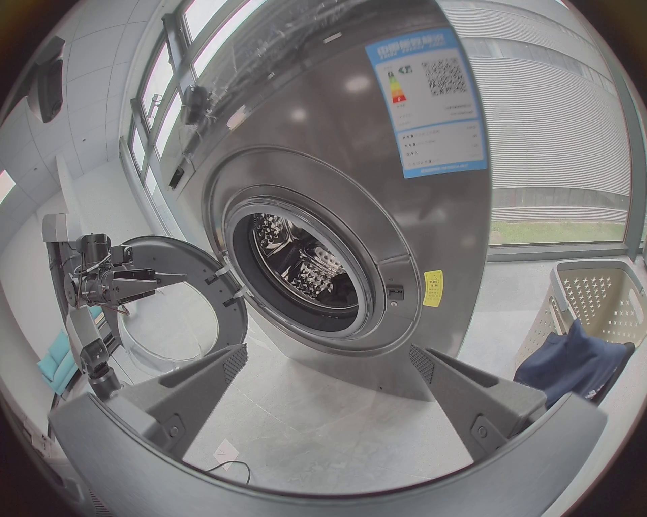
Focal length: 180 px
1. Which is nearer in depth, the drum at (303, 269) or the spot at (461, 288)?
spot at (461, 288)
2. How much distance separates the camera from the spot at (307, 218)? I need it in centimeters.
20.5
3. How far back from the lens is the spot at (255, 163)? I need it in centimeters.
19.2
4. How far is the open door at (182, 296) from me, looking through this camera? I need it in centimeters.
34.5
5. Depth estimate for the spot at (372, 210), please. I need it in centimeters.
16.2
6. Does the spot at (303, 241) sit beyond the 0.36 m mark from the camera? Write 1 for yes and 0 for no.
1
